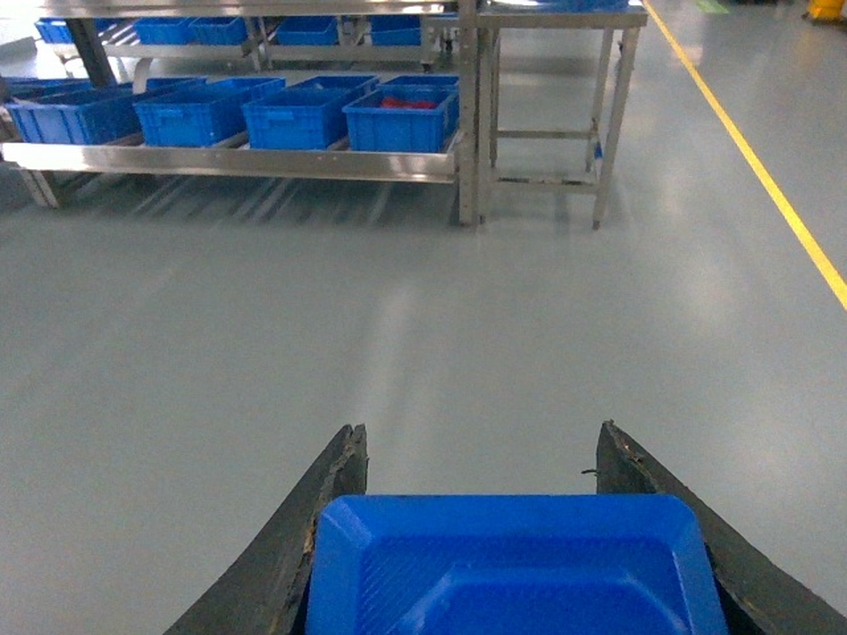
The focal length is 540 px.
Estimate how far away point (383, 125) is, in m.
1.883
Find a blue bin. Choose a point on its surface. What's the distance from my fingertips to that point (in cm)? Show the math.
Where the fingertips would meet: at (482, 449), depth ≈ 10.0 cm
Blue bin: at (421, 565), depth ≈ 6.1 cm
Ahead = object depth − fingertip depth = 6.1 − 10.0 = -3.9 cm
Right of the fingertips ≈ -1.0 cm
Down from the fingertips ≈ 0.5 cm
Straight-line distance = √(ahead² + right² + down²) = √((-3.9)² + (-1.0)² + 0.5²) = 4.1 cm
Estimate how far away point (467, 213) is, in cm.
219.3
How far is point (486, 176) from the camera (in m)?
2.072
